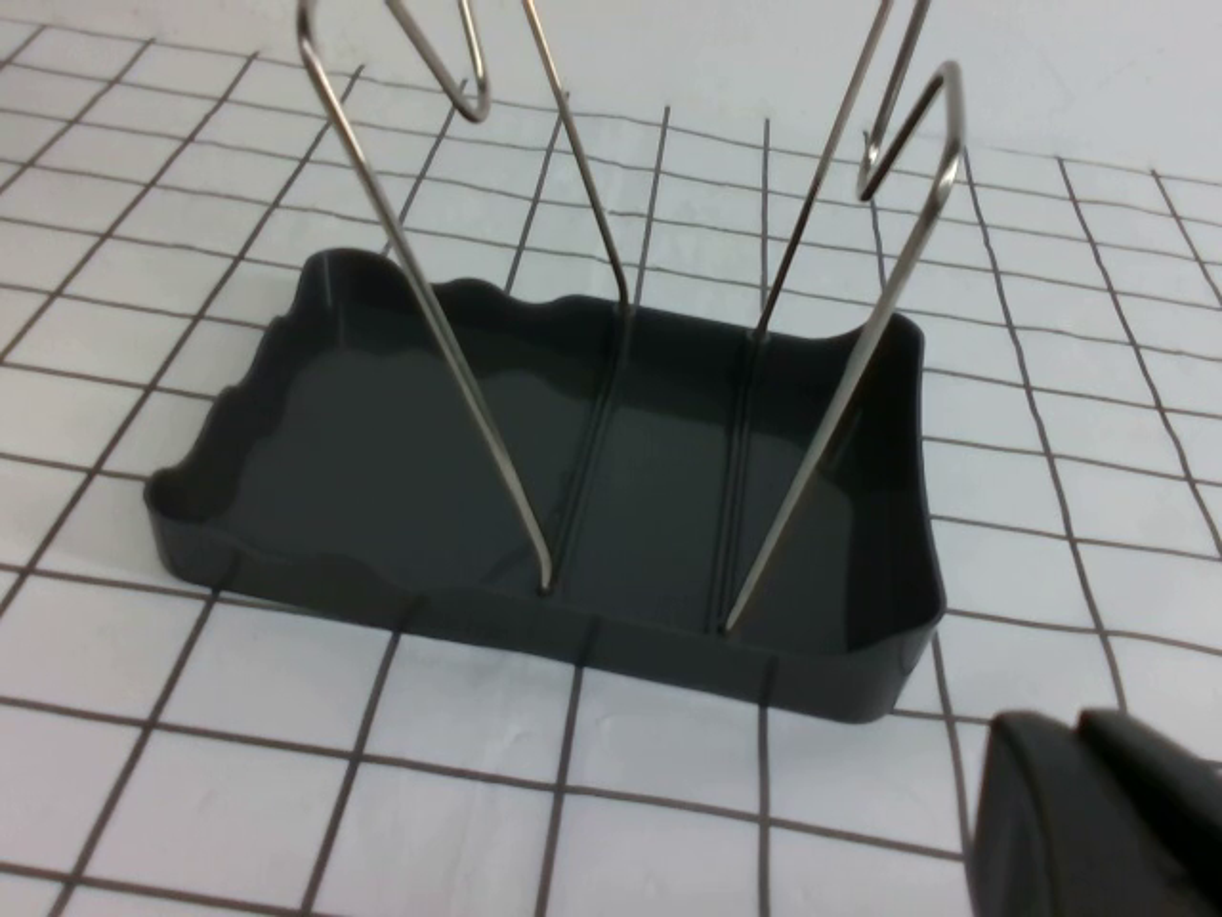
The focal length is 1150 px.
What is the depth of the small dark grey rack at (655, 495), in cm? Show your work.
Real span ≈ 23.0 cm
Edges: (266, 336), (919, 362)
Span in the image = √((919 - 266)² + (362 - 336)²) = 654 px
Depth = focal length · real span / span in the image = 1150 · 23.0 / 654 = 40.4 cm
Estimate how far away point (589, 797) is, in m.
0.298
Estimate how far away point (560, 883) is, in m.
0.280
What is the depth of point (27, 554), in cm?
32.9
